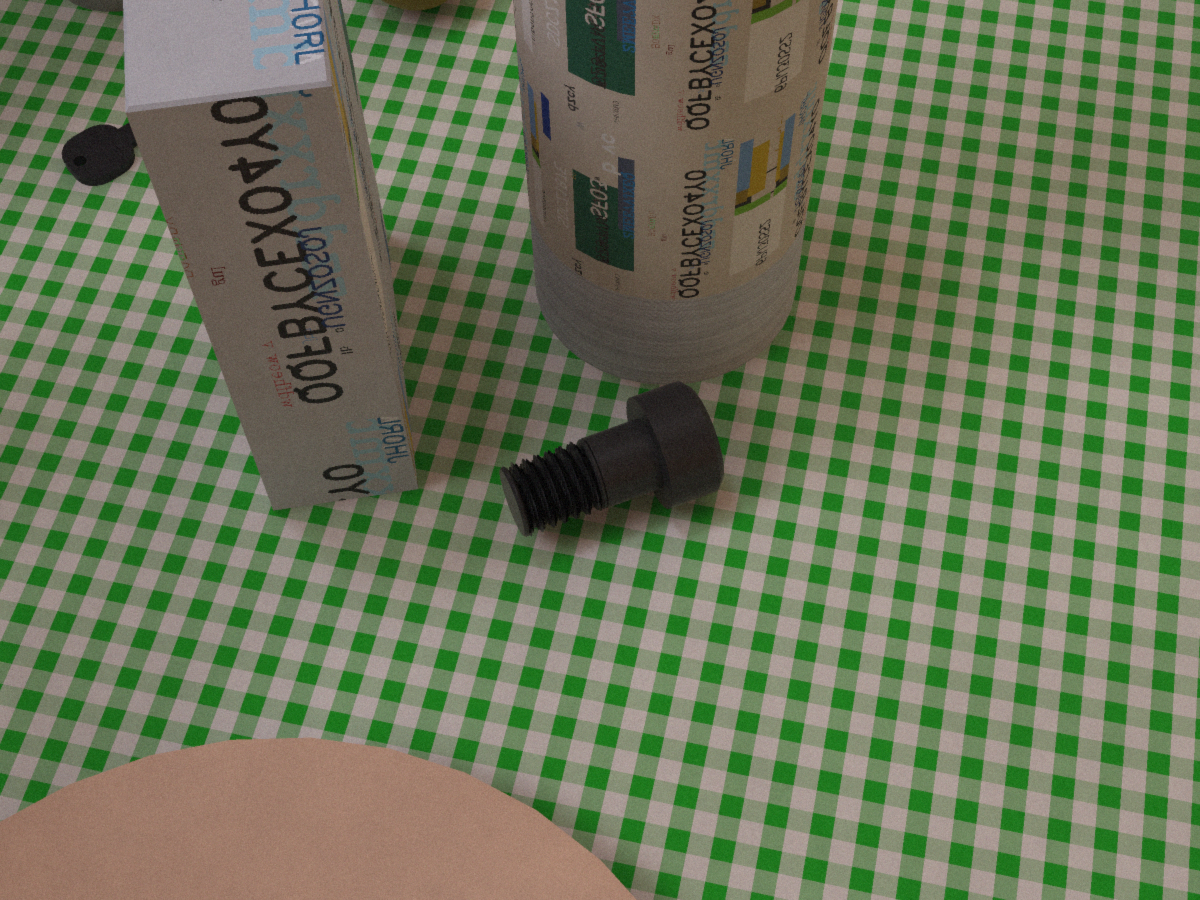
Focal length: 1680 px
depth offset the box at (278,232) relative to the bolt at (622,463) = -0.075 meters
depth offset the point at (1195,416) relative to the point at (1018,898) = 0.068 meters
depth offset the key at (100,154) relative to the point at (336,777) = 0.114 meters
